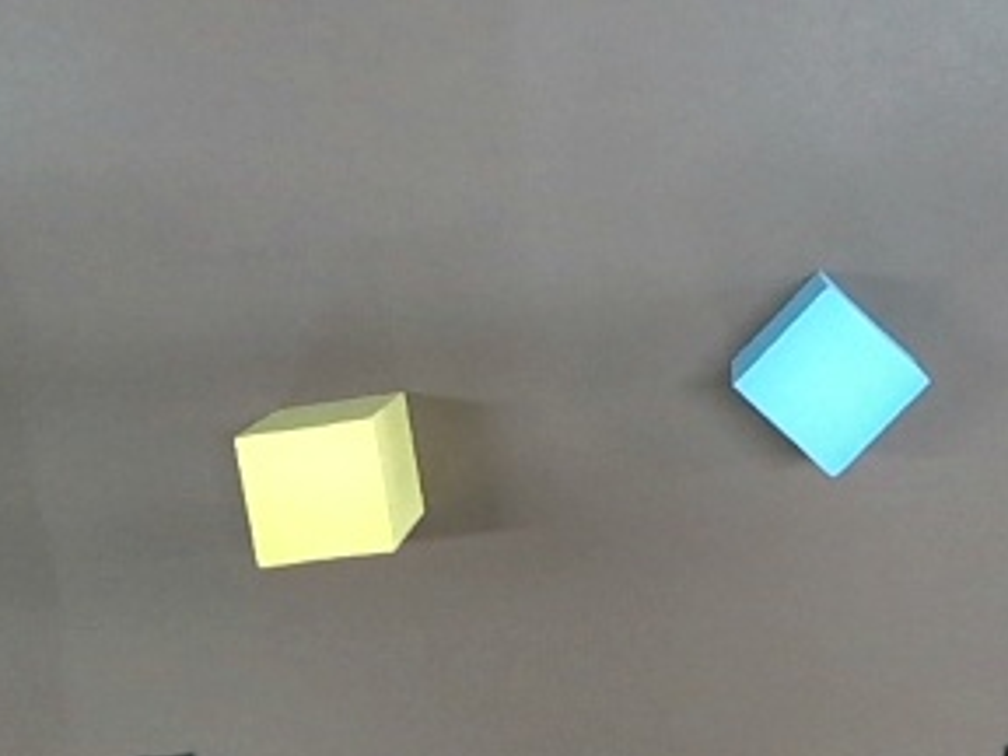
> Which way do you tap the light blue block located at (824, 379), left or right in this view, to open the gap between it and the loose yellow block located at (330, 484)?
Right
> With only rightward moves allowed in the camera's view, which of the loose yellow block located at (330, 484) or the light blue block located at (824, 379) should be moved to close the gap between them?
The loose yellow block
